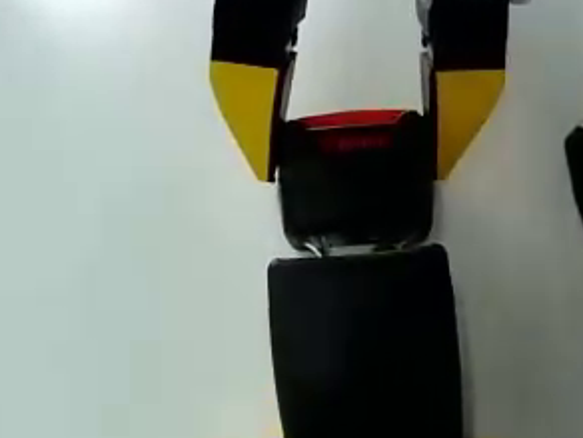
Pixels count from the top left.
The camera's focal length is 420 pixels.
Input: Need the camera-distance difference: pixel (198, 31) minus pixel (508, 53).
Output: Around 1.5 inches
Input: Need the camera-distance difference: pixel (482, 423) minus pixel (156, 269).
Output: Around -1.7 inches
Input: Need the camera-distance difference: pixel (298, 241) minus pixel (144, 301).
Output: Around -0.9 inches
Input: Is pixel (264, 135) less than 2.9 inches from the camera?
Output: Nope
